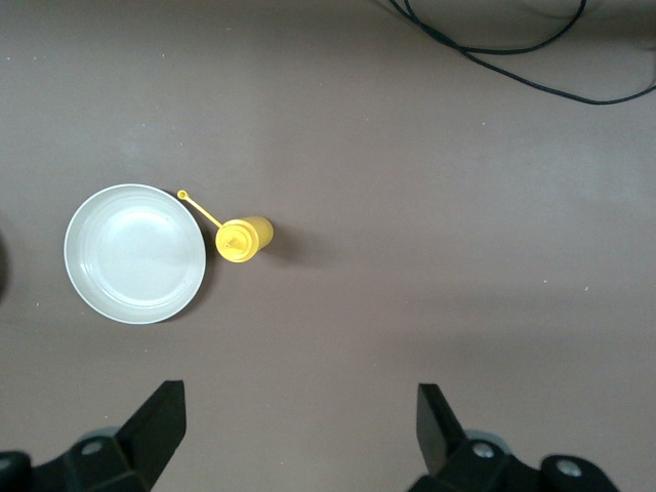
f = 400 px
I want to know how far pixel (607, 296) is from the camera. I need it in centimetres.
~59.0 cm
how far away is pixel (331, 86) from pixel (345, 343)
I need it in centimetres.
~37.3 cm
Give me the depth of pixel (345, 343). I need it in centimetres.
~59.3 cm
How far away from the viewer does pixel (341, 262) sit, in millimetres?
~581 mm
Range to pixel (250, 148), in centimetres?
~56.4 cm
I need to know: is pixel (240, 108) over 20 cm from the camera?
yes
